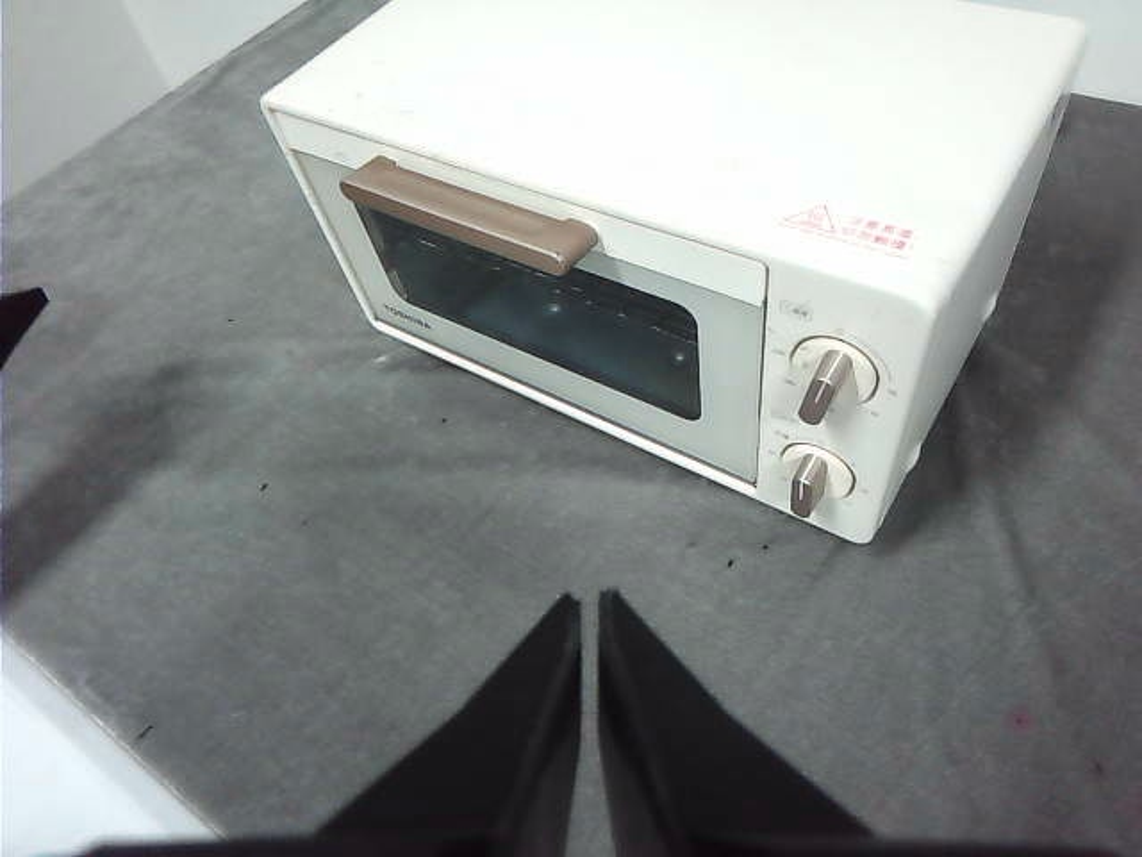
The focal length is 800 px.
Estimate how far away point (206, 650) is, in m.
0.465
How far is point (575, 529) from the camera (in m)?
0.482
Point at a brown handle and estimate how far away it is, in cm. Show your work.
Position in the image: (532, 240)
Edges: (459, 239), (474, 193)
Size in the image = √((474 − 459)² + (239 − 193)²) = 48 px
True size ≈ 2.3 cm
Depth = focal length × true size / size in the image = 800 × 2.3 / 48 = 38.3 cm
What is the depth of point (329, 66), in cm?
44.3
